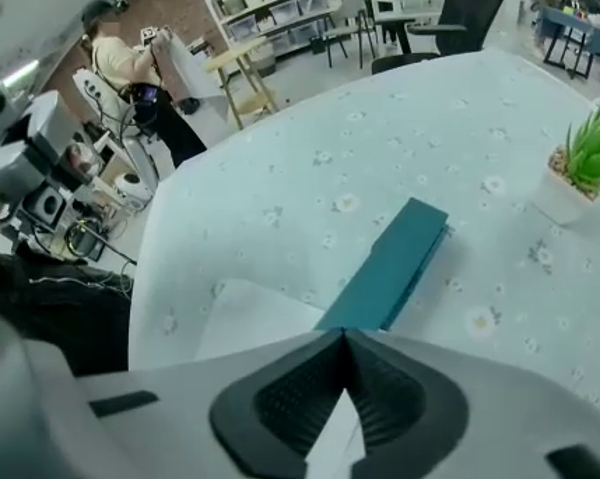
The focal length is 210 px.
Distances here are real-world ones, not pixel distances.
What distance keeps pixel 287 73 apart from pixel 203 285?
11.031 ft

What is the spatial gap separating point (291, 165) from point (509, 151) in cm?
25.7

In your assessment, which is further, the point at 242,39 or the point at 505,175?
the point at 242,39

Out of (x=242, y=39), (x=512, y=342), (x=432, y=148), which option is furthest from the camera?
(x=242, y=39)

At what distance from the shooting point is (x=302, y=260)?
0.188 metres

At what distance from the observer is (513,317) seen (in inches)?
3.84

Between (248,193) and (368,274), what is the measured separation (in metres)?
0.194

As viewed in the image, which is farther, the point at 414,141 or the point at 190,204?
the point at 190,204

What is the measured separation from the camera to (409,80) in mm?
258

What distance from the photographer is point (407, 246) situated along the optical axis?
4.52 inches

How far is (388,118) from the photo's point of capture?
0.231m

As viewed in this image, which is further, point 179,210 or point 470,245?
point 179,210

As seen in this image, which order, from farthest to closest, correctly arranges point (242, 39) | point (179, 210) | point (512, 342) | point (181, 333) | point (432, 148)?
point (242, 39) → point (179, 210) → point (181, 333) → point (432, 148) → point (512, 342)

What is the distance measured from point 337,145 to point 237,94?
3320 millimetres

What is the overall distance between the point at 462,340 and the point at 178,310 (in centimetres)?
26.7

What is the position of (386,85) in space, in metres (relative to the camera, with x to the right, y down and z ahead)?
(0.131, -0.250, 0.269)

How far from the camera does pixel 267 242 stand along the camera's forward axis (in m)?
0.213

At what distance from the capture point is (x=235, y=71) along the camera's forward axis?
127.18 inches

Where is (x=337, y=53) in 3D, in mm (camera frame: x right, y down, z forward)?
(430, -2710, 2382)

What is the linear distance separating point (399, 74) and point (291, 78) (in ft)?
9.217

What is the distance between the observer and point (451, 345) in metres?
0.112

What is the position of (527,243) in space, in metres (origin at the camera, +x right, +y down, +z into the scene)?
(0.182, 0.007, 0.109)

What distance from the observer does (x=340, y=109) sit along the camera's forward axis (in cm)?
27.6
